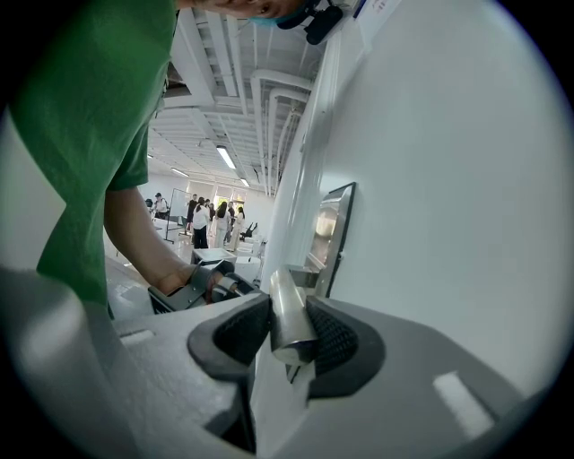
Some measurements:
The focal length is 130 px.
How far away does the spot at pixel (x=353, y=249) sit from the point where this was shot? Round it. approx. 0.14 m
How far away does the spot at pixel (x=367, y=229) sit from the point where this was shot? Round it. approx. 0.12 m
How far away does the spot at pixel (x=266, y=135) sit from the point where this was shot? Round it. approx. 1.78 m
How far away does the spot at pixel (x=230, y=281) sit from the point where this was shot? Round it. approx. 0.18 m
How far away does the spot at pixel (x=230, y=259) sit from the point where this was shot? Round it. approx. 0.21 m
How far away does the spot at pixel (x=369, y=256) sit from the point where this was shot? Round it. approx. 0.11 m
